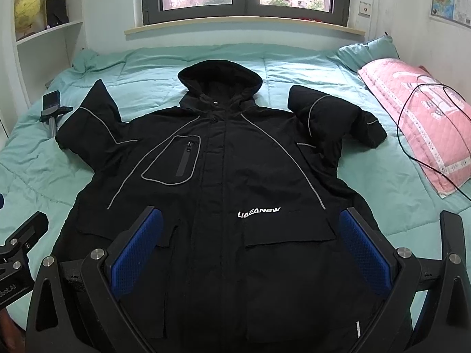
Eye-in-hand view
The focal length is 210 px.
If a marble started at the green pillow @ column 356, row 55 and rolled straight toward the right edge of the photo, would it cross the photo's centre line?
no
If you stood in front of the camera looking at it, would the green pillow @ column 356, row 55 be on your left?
yes
